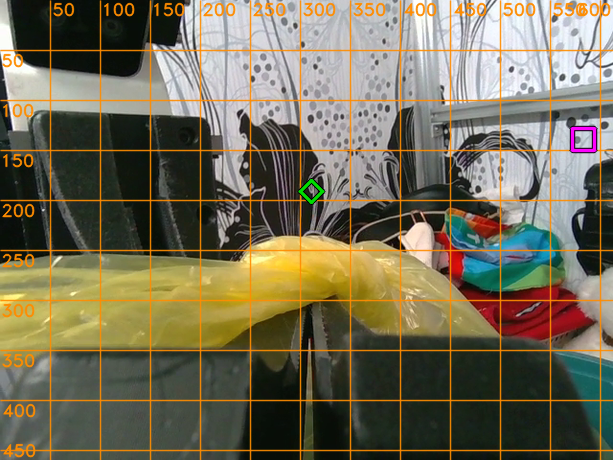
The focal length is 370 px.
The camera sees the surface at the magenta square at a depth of 0.560 metres.
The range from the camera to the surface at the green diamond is 0.730 metres.
